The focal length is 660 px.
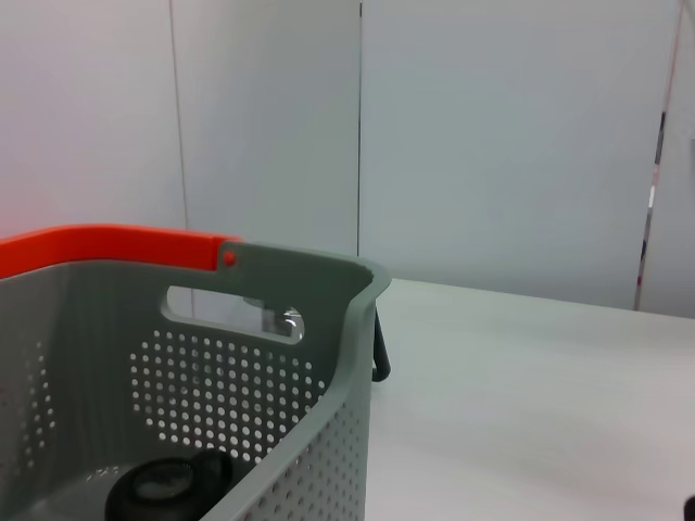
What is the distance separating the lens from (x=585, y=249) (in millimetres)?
906

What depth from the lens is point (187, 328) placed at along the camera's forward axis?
18.12 inches

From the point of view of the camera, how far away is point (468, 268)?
3.176 ft

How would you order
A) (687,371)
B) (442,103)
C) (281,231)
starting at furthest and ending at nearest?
1. (442,103)
2. (281,231)
3. (687,371)

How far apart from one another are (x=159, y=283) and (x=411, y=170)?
566 millimetres

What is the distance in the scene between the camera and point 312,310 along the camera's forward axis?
1.353 ft

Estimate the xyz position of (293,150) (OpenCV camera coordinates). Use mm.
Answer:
(-56, -139, 799)

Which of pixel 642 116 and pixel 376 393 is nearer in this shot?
pixel 376 393

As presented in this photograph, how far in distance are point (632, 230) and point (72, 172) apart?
0.70 m

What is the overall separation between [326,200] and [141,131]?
376 millimetres

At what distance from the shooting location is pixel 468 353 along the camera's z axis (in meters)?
0.72

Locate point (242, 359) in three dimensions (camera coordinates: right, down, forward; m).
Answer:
(-0.066, 0.064, 0.447)

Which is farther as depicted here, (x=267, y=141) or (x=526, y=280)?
(x=526, y=280)

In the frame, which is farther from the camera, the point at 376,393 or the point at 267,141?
the point at 267,141

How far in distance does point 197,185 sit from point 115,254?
18.5cm

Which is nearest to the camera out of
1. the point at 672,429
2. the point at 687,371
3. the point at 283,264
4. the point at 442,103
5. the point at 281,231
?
the point at 283,264

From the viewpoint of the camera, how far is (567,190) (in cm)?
89.2

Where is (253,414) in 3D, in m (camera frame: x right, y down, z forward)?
(-0.059, 0.102, 0.452)

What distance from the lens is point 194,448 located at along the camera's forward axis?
18.91 inches

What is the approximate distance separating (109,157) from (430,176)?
52.6 centimetres

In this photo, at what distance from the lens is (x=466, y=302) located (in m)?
0.88

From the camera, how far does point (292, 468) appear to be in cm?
27.7

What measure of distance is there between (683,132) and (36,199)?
74.1cm
